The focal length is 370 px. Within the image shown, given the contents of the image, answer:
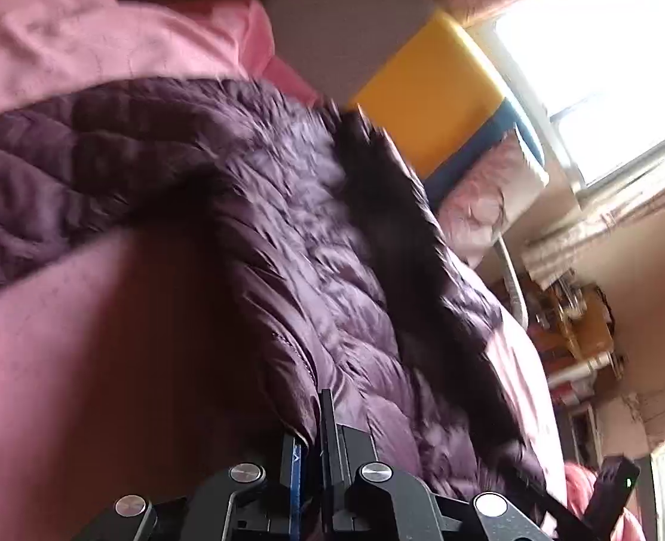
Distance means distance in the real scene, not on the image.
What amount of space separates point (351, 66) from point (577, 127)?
1.238 meters

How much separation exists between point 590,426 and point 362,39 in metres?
3.044

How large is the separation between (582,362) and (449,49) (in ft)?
6.681

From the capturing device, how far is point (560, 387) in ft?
7.194

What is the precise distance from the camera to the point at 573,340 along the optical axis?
5.836 ft

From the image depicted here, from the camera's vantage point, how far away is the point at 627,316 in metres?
2.326

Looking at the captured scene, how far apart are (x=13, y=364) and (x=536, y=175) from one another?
1425 mm

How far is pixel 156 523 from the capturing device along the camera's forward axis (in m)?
0.054

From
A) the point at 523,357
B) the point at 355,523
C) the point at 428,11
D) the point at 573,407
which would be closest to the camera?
the point at 355,523

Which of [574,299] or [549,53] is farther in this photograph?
[574,299]

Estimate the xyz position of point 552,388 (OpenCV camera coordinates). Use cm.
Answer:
(157.5, 78.2, 218.6)

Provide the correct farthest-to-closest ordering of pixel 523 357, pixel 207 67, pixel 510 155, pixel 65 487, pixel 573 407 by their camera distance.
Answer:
pixel 573 407 > pixel 510 155 > pixel 523 357 > pixel 207 67 > pixel 65 487

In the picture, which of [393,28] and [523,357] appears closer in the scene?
[523,357]

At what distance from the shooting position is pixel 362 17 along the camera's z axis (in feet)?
2.854

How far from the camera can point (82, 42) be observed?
276 millimetres

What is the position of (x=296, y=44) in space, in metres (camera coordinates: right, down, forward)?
(-0.088, -0.631, 0.889)

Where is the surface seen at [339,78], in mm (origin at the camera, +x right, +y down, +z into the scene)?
(26, -556, 970)

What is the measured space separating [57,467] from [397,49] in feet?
3.771

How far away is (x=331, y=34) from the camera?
2.906 feet

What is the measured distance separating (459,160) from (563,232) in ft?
3.190

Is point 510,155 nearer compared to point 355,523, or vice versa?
point 355,523

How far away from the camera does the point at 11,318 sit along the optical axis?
128 millimetres

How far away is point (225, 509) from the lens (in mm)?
56
